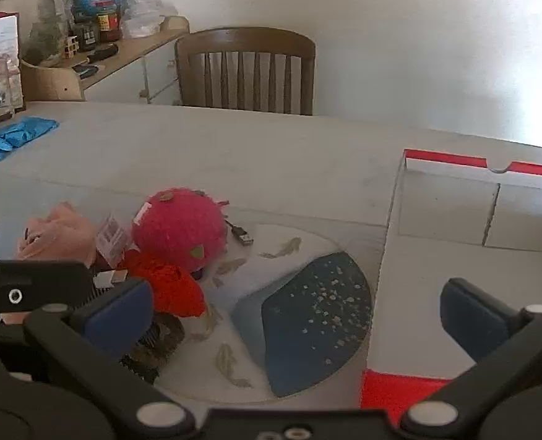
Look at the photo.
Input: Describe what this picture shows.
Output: A robot gripper is over a table holding a pile of soft, colorful items, a dark speckled cloth-like piece and an open white box with red edges, with a chair and a cabinet behind.
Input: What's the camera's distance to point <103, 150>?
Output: 25.8 inches.
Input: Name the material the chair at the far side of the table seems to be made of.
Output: Wood
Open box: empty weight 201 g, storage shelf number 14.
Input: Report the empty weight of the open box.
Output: The open box weighs 201 g when empty.
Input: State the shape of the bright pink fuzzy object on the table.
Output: Round, like a ball
